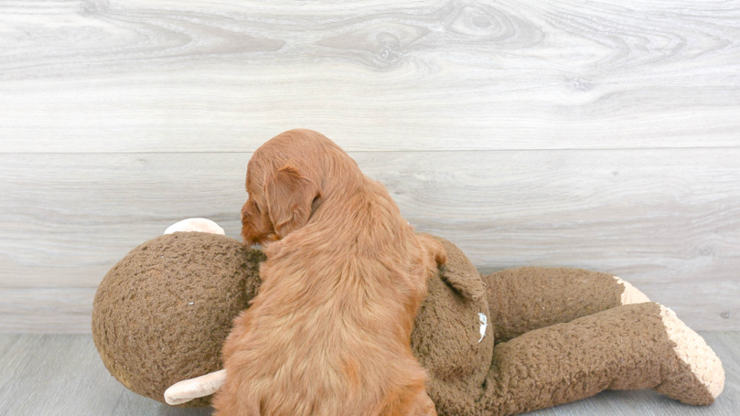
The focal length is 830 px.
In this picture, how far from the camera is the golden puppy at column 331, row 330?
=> Approximately 66.9 cm.
